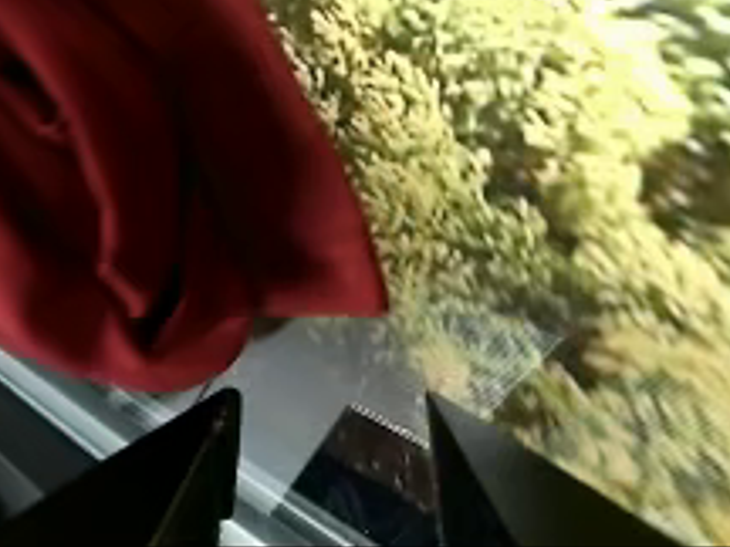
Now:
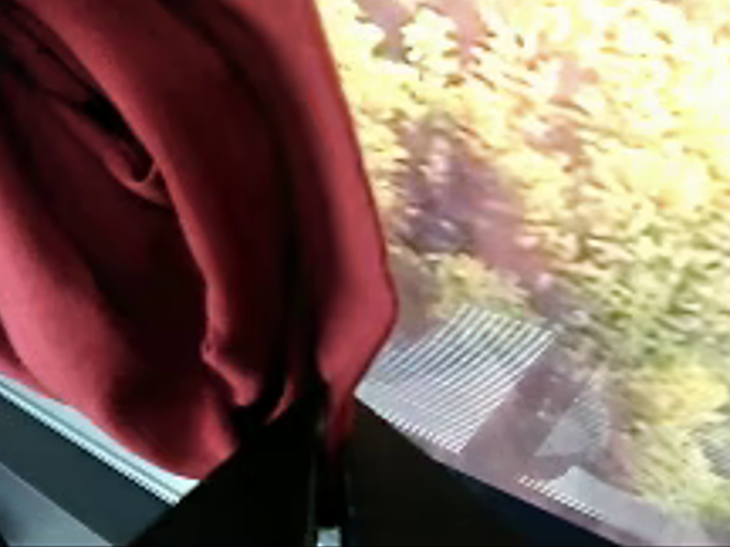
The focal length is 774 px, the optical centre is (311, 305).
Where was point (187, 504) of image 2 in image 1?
on the gripper
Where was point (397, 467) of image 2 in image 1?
on the gripper
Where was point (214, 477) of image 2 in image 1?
on the gripper
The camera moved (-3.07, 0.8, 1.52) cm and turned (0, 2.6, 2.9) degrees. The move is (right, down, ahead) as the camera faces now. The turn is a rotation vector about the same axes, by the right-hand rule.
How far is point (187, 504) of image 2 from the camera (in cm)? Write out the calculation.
Same point in image 1: it moves with the camera, so can't triangulate
Depth ≈ 11.0 cm
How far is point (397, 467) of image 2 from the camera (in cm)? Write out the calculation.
Same point in image 1: it moves with the camera, so can't triangulate
Depth ≈ 12.2 cm
